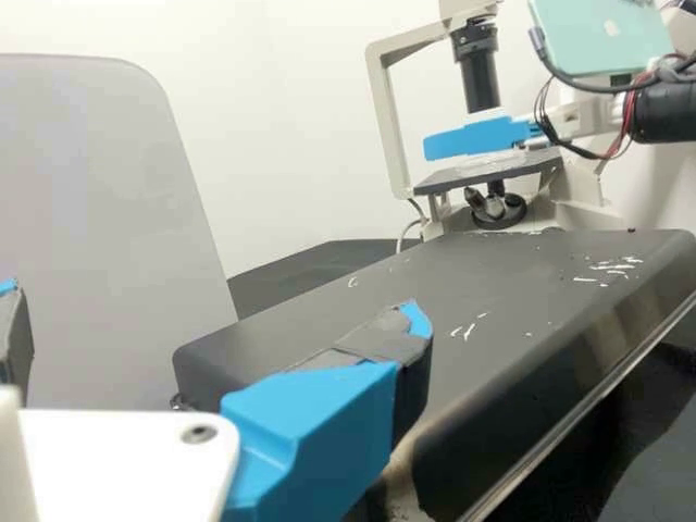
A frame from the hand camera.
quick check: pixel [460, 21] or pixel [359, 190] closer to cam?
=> Pixel [460, 21], by the look of it.
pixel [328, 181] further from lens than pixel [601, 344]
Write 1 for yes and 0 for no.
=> 1
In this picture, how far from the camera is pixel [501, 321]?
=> It's 28.4cm away.
